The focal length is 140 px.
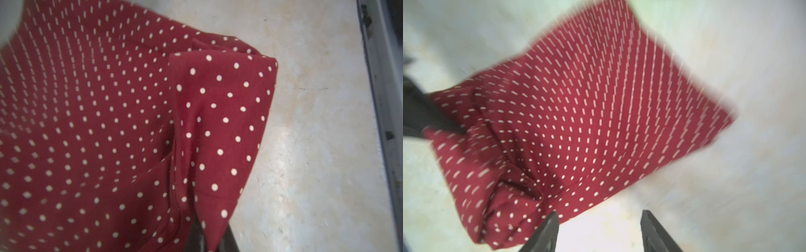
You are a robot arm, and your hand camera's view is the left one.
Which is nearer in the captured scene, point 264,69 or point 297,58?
point 264,69

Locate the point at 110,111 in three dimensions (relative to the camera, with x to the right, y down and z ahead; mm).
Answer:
(-90, -16, 136)

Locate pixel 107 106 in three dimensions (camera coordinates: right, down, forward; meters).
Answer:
(-0.094, -0.021, 0.137)

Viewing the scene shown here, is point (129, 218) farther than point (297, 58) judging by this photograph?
No

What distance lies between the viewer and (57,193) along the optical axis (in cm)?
11.7

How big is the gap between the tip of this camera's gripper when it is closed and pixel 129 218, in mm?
55

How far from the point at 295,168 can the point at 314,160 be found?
19mm

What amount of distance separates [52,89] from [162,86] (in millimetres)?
118

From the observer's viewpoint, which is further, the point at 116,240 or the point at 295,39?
the point at 295,39

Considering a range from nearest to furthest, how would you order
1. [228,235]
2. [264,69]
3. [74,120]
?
[228,235], [264,69], [74,120]

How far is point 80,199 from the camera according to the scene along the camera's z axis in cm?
11.1

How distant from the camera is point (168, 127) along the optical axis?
0.118 metres

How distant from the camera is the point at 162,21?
15.1cm

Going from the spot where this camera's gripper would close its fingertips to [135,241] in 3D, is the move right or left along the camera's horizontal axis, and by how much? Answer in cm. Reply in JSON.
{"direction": "left", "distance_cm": 4.9}

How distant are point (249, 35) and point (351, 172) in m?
0.162

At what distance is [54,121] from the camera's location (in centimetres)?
13.7

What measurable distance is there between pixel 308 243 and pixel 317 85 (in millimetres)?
133

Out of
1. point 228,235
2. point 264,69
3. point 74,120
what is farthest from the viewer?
point 74,120

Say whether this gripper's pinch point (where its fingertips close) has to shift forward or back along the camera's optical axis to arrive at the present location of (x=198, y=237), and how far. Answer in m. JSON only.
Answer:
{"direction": "back", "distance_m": 0.029}

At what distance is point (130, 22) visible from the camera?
0.511 ft

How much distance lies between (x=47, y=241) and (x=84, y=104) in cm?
10.8

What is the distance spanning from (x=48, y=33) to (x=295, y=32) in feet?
0.950

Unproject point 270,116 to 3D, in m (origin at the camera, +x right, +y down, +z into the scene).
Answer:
(0.065, -0.011, 0.137)

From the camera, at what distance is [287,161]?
0.408 feet

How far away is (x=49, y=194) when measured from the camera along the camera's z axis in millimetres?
116

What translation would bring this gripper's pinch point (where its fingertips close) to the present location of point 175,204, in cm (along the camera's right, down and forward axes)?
(-1.9, -0.2, 0.1)

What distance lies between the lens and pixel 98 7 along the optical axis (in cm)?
16.0
